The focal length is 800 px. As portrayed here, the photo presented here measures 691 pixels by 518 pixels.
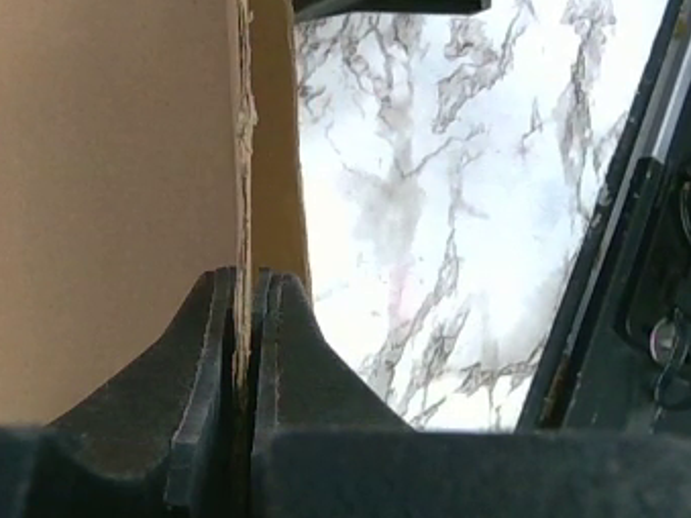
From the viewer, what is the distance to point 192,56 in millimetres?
152

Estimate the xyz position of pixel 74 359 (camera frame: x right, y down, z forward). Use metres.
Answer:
(-0.054, 0.020, 0.158)

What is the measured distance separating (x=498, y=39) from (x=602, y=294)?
6.08 inches

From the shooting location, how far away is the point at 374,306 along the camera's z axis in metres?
0.389

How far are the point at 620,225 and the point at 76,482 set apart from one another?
46.7cm

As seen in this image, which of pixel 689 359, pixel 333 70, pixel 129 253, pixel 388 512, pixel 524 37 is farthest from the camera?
pixel 689 359

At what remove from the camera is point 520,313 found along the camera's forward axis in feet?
1.430

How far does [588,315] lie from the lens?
1.512 feet

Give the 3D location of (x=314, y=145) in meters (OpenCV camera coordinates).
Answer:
(-0.015, -0.054, 0.375)

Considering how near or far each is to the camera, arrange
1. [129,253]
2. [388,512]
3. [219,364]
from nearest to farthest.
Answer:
1. [388,512]
2. [219,364]
3. [129,253]

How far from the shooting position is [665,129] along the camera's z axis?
0.496m

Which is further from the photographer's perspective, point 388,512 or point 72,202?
point 72,202

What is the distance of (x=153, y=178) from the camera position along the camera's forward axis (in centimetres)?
15.5

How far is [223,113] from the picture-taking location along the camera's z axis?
150 mm

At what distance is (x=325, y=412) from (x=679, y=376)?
448 mm

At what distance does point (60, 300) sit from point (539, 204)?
332mm

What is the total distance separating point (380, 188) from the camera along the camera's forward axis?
1.287 feet

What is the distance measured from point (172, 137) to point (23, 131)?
0.107 feet

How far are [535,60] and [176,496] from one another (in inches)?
16.74

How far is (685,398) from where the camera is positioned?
0.487 meters

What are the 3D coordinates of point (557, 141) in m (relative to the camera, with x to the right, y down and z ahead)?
(0.119, -0.067, 0.455)

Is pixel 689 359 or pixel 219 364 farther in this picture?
pixel 689 359

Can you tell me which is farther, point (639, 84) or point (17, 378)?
point (639, 84)
